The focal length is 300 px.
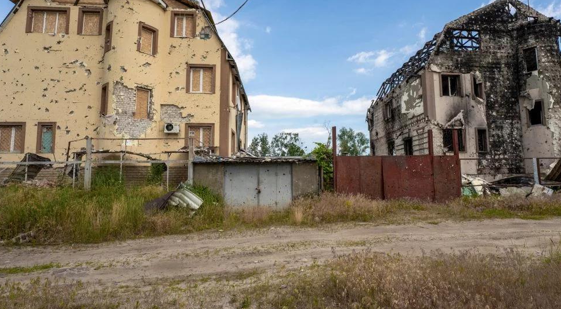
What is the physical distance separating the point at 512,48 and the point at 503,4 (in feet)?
10.3

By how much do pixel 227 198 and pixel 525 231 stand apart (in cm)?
970

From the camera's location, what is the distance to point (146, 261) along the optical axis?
6.05m

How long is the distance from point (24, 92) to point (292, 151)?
715 inches

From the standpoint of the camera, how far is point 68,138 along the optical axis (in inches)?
634

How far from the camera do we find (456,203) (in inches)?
434

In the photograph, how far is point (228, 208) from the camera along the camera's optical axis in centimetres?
1047

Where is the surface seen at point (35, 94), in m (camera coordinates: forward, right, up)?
(16.39, -12.34, 3.01)

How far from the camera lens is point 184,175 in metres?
14.9

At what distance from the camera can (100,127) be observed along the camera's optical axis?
15.8 meters

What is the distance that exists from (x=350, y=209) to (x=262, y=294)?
20.1 ft

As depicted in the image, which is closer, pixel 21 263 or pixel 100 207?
pixel 21 263

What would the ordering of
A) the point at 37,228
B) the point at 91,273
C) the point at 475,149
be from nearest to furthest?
the point at 91,273, the point at 37,228, the point at 475,149

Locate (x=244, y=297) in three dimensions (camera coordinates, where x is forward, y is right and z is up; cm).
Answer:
(405, -46, -188)

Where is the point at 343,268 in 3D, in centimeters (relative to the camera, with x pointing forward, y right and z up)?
(457, 98, -175)

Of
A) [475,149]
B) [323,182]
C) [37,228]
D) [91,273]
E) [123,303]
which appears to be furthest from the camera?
[475,149]

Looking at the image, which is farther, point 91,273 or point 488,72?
point 488,72

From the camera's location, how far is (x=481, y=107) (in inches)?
665

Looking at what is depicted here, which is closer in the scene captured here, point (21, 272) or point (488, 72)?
point (21, 272)

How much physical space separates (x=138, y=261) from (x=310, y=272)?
3415 millimetres

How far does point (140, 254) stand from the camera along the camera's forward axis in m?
6.54

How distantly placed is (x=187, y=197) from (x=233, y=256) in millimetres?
4592

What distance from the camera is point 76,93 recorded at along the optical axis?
16.4 m
